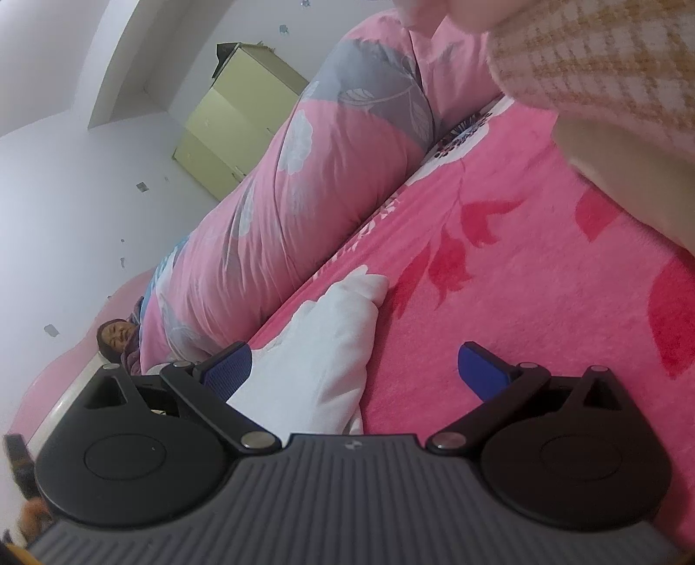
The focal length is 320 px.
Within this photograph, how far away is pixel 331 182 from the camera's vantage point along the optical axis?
49.1 cm

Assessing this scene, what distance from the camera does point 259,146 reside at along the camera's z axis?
6.711ft

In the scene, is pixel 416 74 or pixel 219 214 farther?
pixel 219 214

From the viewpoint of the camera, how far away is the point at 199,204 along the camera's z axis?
224.0 centimetres

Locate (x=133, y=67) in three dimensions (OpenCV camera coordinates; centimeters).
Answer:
(-188.7, -175.8, 188.7)

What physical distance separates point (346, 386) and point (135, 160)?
2.592 meters

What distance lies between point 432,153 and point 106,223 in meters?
1.991

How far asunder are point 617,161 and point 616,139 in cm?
1.2

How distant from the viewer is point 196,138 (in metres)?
2.076

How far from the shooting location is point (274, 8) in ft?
5.971

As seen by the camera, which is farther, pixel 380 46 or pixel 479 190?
pixel 380 46

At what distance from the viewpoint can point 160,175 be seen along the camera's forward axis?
2090 millimetres

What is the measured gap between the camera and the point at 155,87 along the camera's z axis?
2.316m

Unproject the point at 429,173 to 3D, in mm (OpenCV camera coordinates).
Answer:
(95, -125, 389)

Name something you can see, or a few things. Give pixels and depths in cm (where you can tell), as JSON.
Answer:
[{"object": "checked sleeve", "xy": [608, 65]}, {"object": "sheet", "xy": [521, 282]}, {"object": "white garment", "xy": [321, 347]}, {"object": "person", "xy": [115, 337], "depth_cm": 111.5}]

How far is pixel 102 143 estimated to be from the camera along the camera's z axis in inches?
69.49

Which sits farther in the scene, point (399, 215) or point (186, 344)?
point (186, 344)

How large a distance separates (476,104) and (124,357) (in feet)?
4.854
